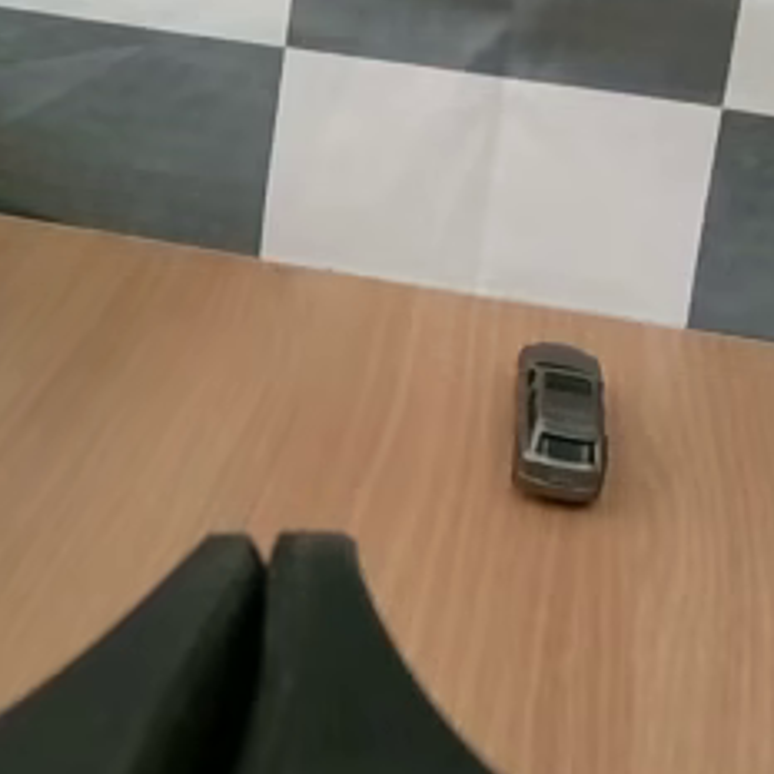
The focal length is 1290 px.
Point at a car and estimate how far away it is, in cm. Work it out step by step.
Pixel: (559, 423)
Edges: (519, 425), (606, 425)
Apparent size = 606 − 519 = 87 px
True size ≈ 2.5 cm
Depth = focal length × true size ÷ apparent size = 1290 × 2.5 ÷ 87 = 37.1 cm
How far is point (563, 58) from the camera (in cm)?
45.1
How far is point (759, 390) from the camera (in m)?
0.43
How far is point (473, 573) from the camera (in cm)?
33.9
